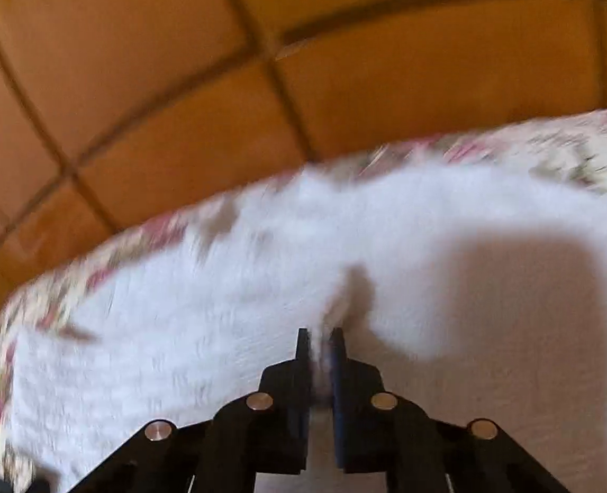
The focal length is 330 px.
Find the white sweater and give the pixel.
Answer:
(501, 317)

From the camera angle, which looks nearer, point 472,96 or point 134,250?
point 472,96

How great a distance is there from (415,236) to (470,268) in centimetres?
3.8

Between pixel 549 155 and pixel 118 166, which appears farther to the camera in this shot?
pixel 118 166

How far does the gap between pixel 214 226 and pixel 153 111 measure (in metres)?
0.221

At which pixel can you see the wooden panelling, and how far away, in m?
(316, 11), 0.264 m

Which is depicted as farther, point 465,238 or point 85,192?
point 85,192

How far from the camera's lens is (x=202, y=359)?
0.170 m

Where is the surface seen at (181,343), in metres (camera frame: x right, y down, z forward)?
(-0.077, 0.060, 0.188)

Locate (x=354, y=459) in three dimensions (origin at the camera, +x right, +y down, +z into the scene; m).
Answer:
(0.011, 0.049, 0.062)

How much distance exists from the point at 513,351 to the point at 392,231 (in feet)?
0.313

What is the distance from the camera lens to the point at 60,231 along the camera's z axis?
1.810 feet

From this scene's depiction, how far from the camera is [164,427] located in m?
0.066

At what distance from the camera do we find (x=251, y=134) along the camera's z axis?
0.373 meters

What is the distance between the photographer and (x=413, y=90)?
0.305m

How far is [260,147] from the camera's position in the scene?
0.384m

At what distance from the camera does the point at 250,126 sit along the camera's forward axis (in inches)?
14.39

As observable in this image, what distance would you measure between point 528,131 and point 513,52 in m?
0.105

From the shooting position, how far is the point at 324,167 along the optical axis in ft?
1.102
